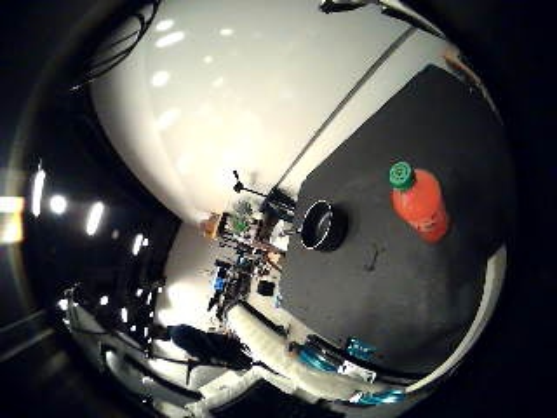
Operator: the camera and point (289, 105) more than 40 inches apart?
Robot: No.
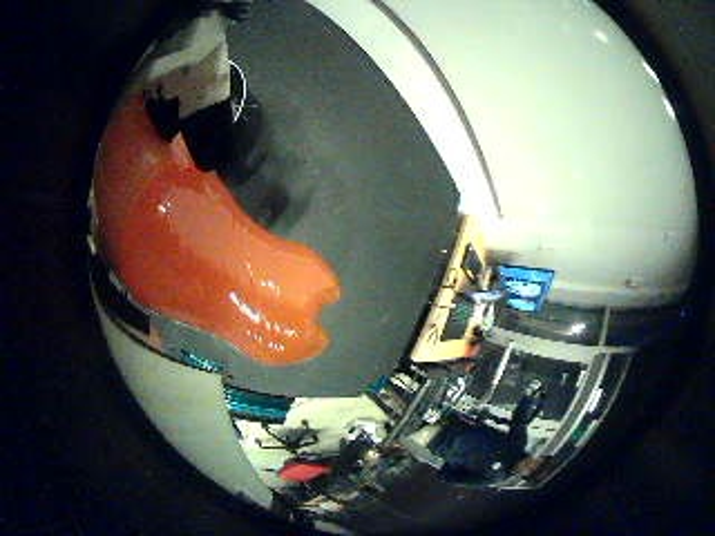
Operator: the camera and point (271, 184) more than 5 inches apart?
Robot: Yes.
